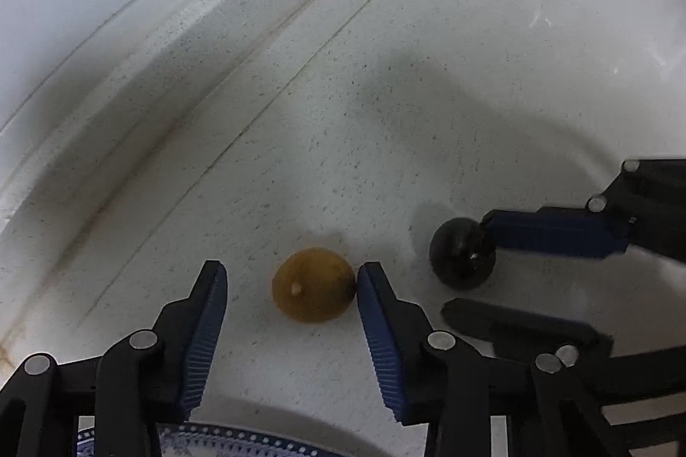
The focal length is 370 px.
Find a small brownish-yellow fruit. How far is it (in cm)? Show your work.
Location: (312, 290)
Endpoints: (286, 314), (343, 257)
Size in pixels = √((343 - 286)² + (314 - 257)²) = 81 px
Actual size ≈ 2.8 cm
Distance from the camera = focal length · actual size / size in pixels = 370 · 2.8 / 81 = 12.8 cm
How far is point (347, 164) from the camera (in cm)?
16.0
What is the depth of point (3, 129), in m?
0.104
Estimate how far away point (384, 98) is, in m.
0.173
